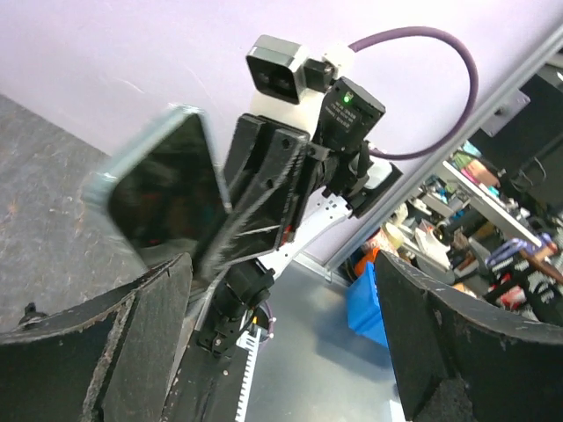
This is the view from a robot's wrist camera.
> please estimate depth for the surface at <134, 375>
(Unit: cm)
9.2
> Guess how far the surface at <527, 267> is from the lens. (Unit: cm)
354.2
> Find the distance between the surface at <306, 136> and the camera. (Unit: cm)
26.3
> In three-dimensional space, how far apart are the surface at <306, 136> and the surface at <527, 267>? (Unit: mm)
4163
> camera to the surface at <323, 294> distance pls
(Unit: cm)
89.9
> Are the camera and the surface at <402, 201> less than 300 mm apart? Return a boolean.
False
